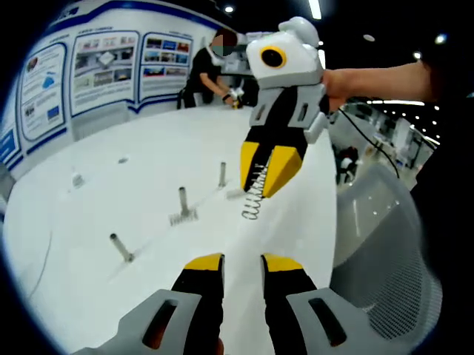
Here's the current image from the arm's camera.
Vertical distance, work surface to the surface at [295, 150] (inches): 6.8
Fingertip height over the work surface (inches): 4.0
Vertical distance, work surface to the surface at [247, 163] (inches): 5.8
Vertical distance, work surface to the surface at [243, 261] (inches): 0.0
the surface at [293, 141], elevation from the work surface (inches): 6.9
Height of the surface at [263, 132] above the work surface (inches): 6.8
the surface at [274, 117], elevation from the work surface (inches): 7.4
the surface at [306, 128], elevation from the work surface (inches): 7.5
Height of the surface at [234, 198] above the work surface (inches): 0.0
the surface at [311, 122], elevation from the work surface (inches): 7.7
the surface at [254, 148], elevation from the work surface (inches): 6.3
